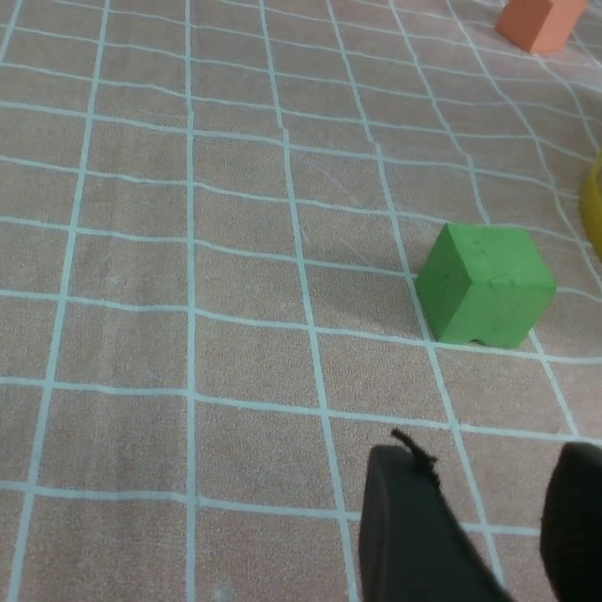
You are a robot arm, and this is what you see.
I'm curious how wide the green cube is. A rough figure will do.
about 5 cm
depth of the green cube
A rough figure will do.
about 26 cm
